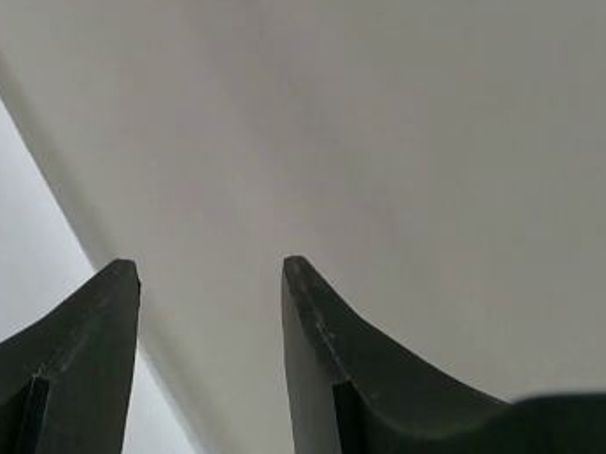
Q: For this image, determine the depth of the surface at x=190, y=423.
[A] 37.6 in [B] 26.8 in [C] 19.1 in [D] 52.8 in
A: [B]
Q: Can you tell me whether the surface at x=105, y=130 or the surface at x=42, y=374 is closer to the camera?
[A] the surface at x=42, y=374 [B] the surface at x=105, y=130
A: [A]
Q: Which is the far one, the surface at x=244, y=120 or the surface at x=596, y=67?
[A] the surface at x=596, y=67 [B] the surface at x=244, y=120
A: [B]
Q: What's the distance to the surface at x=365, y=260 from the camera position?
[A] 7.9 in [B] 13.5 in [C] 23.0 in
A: [C]
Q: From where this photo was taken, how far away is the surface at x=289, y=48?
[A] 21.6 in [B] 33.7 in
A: [A]
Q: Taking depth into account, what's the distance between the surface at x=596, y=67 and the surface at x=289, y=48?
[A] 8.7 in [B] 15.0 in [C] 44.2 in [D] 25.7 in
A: [A]
